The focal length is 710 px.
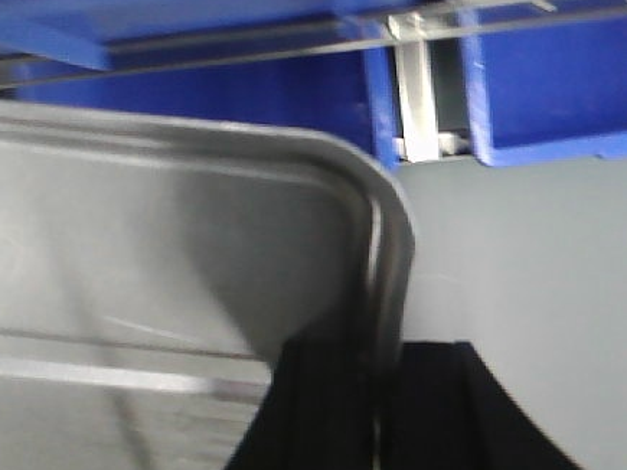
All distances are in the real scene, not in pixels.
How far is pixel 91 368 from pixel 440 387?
68 millimetres

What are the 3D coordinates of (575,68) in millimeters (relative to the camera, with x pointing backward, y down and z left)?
(-797, -192, -301)

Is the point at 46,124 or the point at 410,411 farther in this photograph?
the point at 46,124

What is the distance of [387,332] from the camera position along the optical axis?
0.117 m

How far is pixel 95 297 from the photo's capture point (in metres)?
0.133

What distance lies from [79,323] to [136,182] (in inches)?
1.11

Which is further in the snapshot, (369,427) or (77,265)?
(77,265)

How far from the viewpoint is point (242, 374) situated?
133 millimetres

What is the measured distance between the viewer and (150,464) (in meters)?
0.149

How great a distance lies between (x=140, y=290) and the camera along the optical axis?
0.431 ft

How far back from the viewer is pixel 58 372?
5.43 inches

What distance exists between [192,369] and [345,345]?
33 millimetres

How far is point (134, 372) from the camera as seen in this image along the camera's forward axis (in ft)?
0.442

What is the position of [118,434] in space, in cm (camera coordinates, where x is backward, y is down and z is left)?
(-14.4, 3.8, 3.7)

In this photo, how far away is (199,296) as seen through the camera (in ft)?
0.428

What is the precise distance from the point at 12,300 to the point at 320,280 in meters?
0.056

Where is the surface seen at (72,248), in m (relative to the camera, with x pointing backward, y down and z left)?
(-0.132, 0.002, 0.043)

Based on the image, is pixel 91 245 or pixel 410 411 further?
pixel 91 245

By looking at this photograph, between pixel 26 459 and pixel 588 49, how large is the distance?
76.3 cm

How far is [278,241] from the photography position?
4.96 inches
